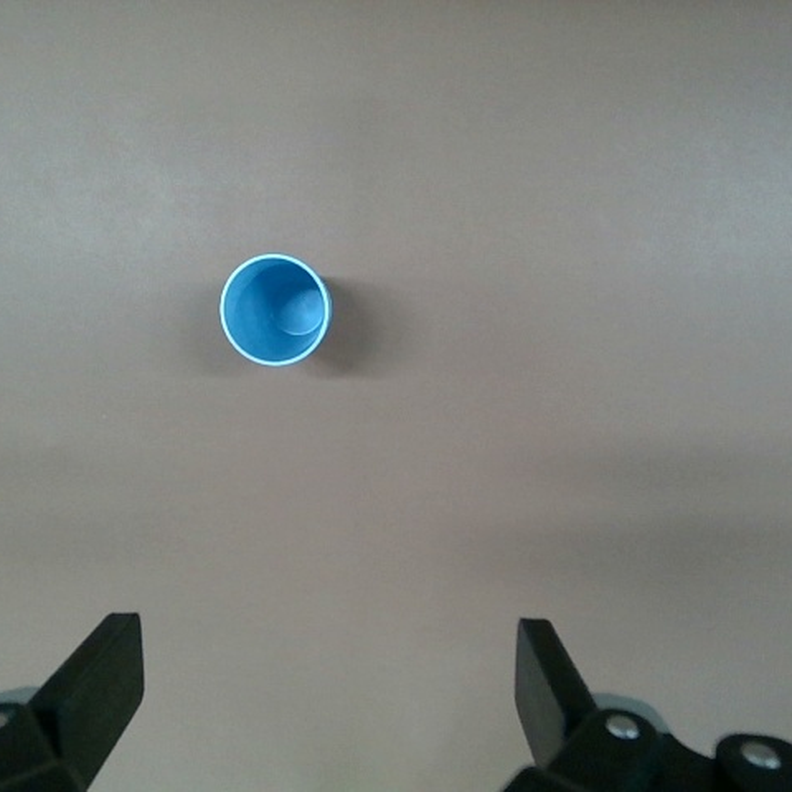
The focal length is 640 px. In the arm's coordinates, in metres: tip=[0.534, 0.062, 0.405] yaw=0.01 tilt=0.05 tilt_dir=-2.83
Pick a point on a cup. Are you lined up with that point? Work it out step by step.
Cup: at (276, 306)
Where the gripper would land: (383, 405)
Gap right in the image: about -0.093 m
Gap up in the image: about 0.088 m
Image right, in the arm's axes = (cos(yaw), sin(yaw)) = (cos(0.01), sin(0.01)) = (1.000, 0.010)
Image up, in the arm's axes = (-sin(yaw), cos(yaw)) = (-0.010, 1.000)
Move = gap right * image right + gap up * image up = -0.093 * (1.000, 0.010) + 0.088 * (-0.010, 1.000) = (-0.094, 0.087) m
Target = tip + move = (0.534, 0.062) + (-0.094, 0.087) = (0.440, 0.149) m
Length of the move = sqrt((-0.094)^2 + 0.087^2) = 0.128 m
Lined up (within 0.02 m)? 0.128 >= 0.02, so no
